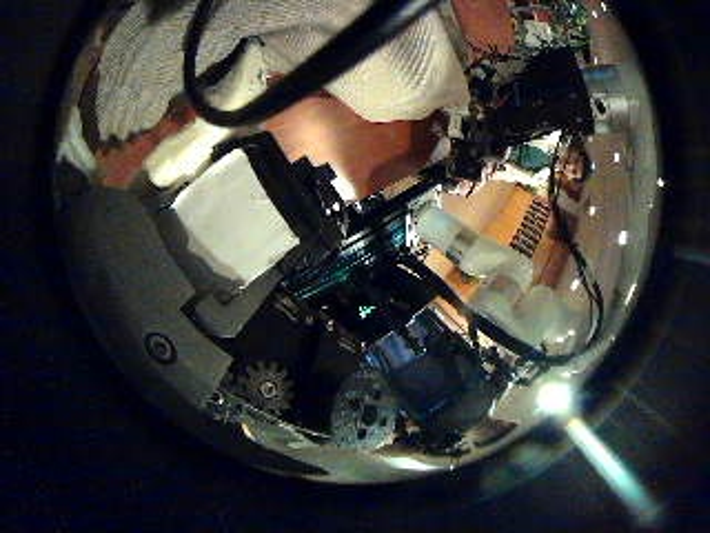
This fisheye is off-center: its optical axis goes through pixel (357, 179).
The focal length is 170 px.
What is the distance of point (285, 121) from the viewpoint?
0.510ft

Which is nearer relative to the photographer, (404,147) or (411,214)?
(404,147)

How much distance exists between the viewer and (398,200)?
15.82 inches

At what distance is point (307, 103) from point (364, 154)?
0.096 m

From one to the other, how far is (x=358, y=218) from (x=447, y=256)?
0.229 meters

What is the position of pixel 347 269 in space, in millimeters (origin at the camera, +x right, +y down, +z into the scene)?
(-25, 220, 380)

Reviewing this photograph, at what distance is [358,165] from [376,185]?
0.047 m

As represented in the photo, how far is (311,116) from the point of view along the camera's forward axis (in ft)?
0.549

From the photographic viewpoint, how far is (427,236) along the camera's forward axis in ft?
1.288

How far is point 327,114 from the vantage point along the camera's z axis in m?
0.174

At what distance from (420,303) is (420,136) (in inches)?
15.05

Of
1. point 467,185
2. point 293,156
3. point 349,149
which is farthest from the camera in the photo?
point 467,185

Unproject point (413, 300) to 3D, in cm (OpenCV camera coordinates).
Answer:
(14.1, 30.4, 35.1)

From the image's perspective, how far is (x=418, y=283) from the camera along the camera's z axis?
40.4 centimetres

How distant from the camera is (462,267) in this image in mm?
302

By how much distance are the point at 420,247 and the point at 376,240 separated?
0.189 meters

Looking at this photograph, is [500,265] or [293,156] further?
[500,265]

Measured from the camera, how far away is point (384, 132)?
22.0cm

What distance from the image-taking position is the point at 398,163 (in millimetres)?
254

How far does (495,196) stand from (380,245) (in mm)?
4530

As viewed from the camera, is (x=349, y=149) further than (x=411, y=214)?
No

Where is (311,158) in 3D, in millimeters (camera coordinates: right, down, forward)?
(-52, -24, 185)

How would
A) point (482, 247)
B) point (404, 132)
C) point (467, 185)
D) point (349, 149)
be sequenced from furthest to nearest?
point (467, 185) → point (482, 247) → point (404, 132) → point (349, 149)
